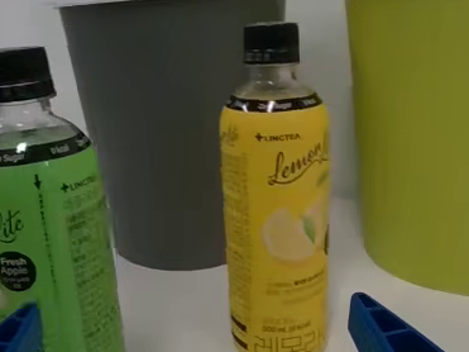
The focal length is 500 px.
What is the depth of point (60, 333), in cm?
22.3
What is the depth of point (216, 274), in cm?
42.5
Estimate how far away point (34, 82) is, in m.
0.210
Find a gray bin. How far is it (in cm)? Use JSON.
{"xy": [176, 123], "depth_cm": 38.1}
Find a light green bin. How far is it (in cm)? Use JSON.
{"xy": [431, 123], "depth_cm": 33.5}
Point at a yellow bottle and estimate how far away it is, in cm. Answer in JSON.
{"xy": [273, 218], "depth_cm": 27.4}
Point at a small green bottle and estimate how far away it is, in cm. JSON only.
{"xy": [47, 269], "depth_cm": 21.3}
